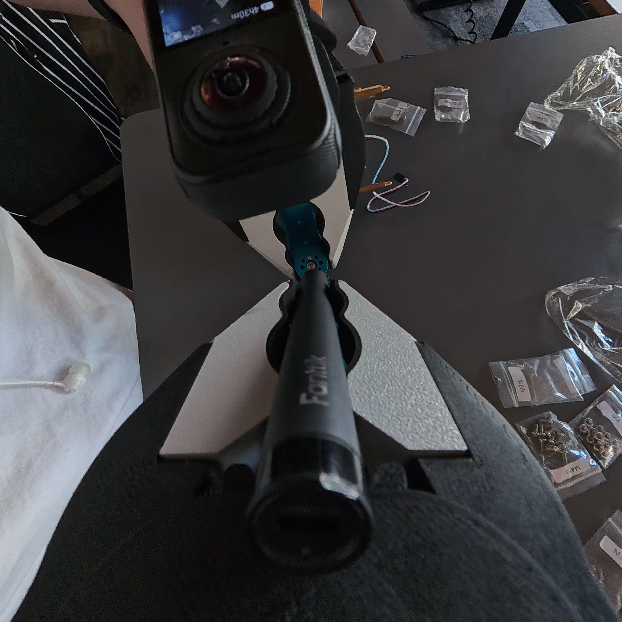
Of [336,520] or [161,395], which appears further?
[161,395]

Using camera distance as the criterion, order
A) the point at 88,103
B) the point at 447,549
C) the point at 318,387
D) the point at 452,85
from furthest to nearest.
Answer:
the point at 88,103
the point at 452,85
the point at 318,387
the point at 447,549

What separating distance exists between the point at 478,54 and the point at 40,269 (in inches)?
21.81

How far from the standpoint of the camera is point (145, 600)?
4.2cm

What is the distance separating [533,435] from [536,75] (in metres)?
0.439

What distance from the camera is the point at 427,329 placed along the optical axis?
277mm

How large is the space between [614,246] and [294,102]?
0.387 m

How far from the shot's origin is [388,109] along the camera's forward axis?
355 mm

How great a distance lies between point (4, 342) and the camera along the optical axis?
0.638 feet

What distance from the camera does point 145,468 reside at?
0.062 metres

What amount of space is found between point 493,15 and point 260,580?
10.063 ft

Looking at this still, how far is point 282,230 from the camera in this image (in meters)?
0.213

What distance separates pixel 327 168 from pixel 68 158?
4.048ft

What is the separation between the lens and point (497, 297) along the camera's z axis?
0.931ft

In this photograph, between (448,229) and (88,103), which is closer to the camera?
(448,229)

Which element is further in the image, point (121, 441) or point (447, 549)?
point (121, 441)

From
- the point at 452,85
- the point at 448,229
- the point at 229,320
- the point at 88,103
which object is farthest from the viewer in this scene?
the point at 88,103

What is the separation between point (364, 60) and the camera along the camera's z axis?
35.08 inches

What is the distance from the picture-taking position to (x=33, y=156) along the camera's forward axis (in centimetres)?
87.9

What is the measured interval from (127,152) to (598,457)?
56.1cm

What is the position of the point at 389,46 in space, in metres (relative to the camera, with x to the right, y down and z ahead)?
(0.245, -0.822, 0.906)

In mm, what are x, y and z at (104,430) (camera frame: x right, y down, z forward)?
(-148, 86, 216)

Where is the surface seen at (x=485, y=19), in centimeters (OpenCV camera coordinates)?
(118.1, -196.2, 194.6)
